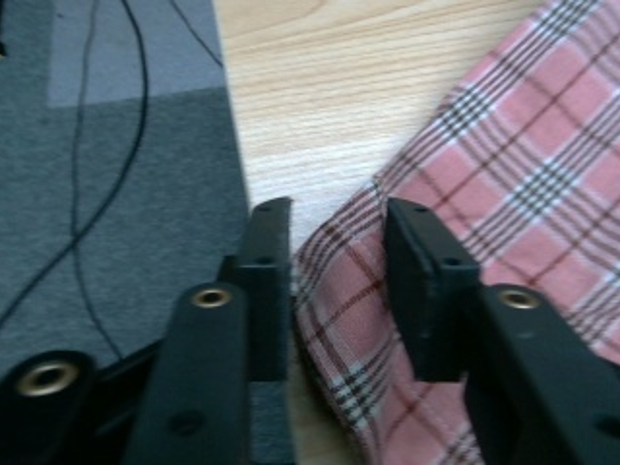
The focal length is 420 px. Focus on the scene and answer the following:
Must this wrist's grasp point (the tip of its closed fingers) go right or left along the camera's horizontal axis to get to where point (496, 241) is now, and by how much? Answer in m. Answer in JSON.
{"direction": "right", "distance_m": 0.043}

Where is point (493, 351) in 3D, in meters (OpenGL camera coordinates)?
(0.028, -0.018, -0.065)

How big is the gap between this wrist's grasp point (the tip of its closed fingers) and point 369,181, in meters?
0.03

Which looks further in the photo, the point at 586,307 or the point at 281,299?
the point at 586,307

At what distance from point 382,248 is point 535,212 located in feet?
0.17

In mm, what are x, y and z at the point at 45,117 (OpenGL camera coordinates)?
(-605, 264, -947)

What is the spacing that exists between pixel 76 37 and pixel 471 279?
1.25 meters

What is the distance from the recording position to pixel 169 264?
825 mm

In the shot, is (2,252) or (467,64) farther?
(2,252)

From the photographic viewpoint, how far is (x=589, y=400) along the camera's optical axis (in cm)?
5.2

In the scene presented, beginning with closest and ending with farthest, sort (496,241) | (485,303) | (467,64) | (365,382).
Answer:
(485,303) < (365,382) < (496,241) < (467,64)

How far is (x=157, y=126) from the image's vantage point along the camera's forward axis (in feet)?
3.11

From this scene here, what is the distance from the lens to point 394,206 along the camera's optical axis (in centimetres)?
10.0

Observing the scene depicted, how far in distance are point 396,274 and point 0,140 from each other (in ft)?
3.63

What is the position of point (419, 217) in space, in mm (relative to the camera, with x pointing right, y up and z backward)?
(25, 3, -95)

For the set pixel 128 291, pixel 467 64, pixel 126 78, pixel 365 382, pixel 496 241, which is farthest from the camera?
pixel 126 78

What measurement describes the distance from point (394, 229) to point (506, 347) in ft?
0.13

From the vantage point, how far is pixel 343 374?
0.10 metres

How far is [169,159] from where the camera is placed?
0.91 meters

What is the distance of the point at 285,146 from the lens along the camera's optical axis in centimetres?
13.5

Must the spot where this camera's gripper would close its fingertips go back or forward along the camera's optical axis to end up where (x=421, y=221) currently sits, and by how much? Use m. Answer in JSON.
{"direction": "back", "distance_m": 0.019}

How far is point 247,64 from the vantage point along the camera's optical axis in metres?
0.14

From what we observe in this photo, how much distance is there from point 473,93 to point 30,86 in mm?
1146

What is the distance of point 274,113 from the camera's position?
0.455ft

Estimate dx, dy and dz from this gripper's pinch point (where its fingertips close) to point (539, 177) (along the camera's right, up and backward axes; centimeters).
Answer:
(6.0, 1.9, -1.5)

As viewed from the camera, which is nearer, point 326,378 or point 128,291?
point 326,378
